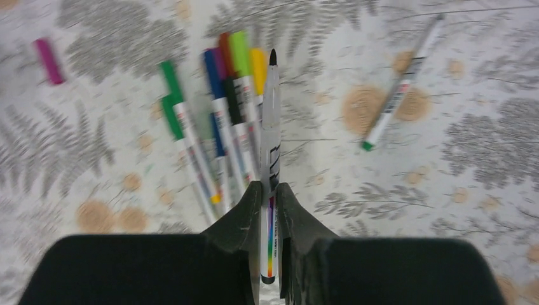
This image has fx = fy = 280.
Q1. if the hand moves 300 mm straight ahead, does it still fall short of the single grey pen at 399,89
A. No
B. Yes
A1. A.

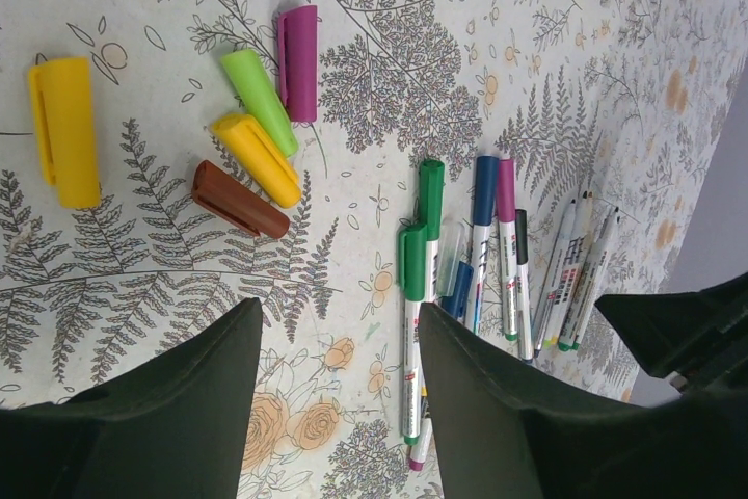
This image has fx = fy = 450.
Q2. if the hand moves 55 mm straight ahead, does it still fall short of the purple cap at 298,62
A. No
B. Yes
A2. B.

